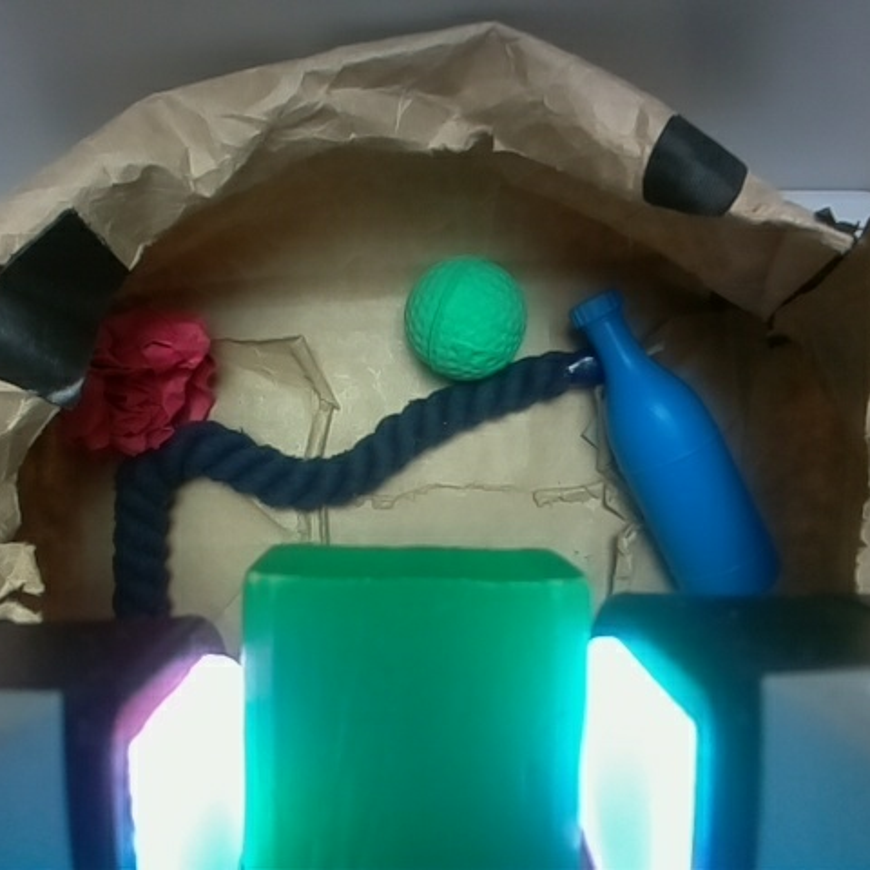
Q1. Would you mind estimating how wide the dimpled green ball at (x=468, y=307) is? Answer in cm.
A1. ~3.8 centimeters.

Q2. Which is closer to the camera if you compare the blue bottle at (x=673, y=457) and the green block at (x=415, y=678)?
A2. The green block.

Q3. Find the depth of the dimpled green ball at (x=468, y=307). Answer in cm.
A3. ~18.7 centimeters.

